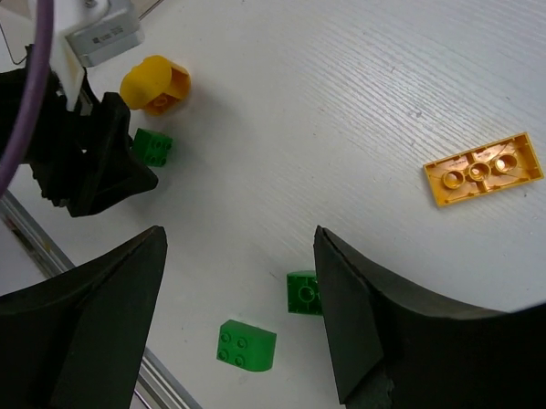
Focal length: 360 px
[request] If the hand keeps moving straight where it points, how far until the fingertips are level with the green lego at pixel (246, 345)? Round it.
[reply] The green lego at pixel (246, 345) is 0.01 metres ahead.
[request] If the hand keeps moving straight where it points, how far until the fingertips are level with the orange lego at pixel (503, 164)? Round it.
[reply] The orange lego at pixel (503, 164) is 0.08 metres ahead.
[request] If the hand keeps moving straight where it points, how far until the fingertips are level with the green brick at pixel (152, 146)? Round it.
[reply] The green brick at pixel (152, 146) is 0.17 metres ahead.
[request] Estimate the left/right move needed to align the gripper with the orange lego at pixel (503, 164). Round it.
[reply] From here, 0.17 metres right.
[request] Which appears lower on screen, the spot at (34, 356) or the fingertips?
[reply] The spot at (34, 356) is lower in the photo.
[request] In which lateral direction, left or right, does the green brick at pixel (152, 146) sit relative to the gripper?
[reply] It's left for the green brick at pixel (152, 146).
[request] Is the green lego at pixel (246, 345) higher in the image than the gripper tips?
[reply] No.
